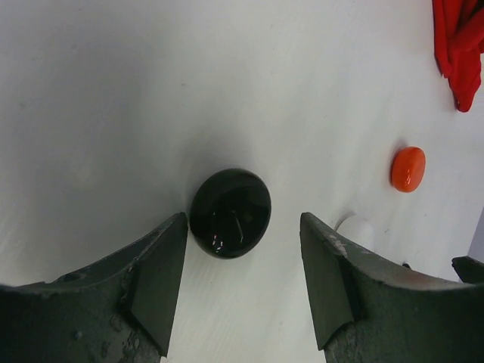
Does reaching the red cloth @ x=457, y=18 mean moving the hand left or right? Right
Going 400 mm along the direction the fingers point: short of the red cloth still? Yes or no? No
